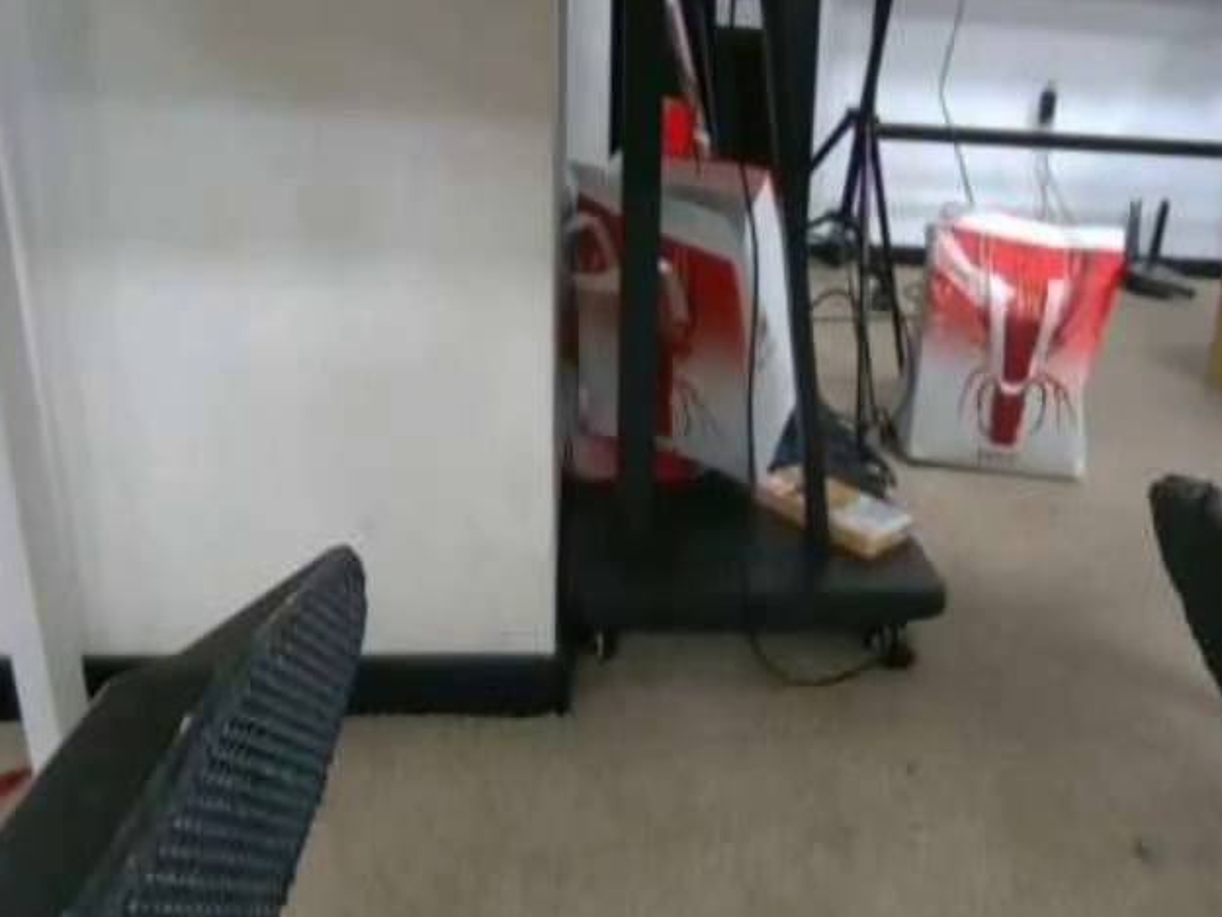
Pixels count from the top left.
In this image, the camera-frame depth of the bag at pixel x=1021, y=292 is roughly 1.48 m.
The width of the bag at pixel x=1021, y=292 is 0.27 m.
